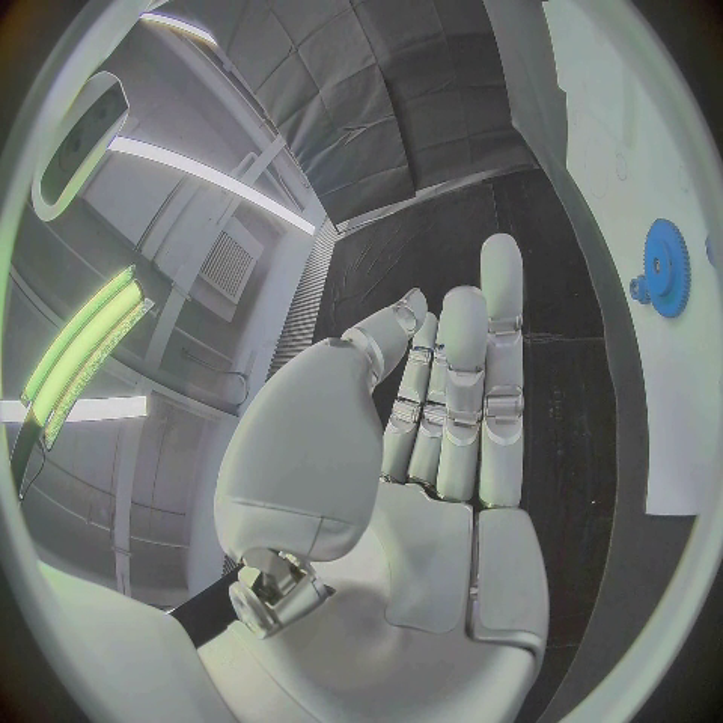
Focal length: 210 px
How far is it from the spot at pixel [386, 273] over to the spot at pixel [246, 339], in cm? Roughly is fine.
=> 134 cm
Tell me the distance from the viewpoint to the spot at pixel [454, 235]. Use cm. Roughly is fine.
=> 83 cm
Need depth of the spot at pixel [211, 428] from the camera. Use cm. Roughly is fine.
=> 139 cm
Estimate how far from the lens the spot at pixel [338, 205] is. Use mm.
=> 1162 mm
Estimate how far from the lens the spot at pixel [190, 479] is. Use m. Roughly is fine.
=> 1.22 m
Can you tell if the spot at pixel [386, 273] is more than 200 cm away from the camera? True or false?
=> false
